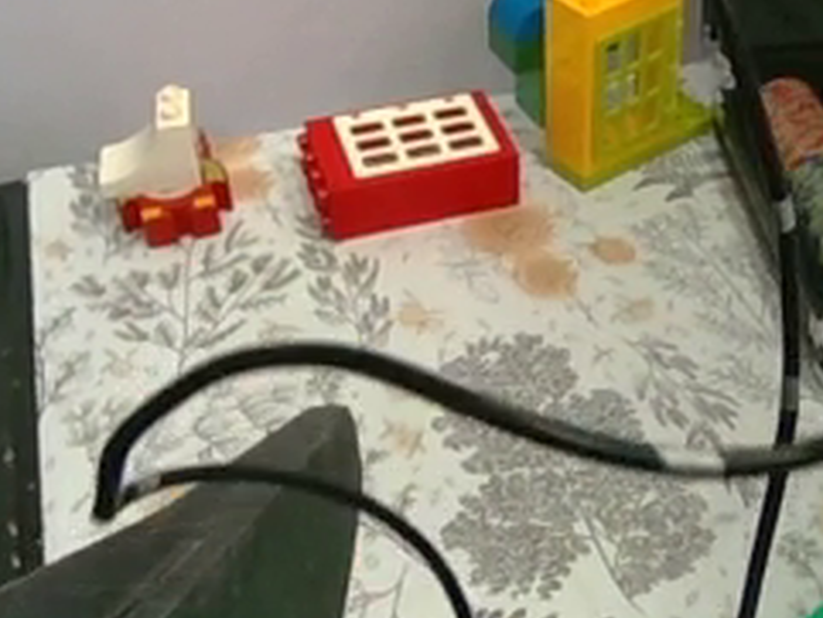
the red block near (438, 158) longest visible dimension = 10.2cm
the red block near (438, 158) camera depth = 66.0cm
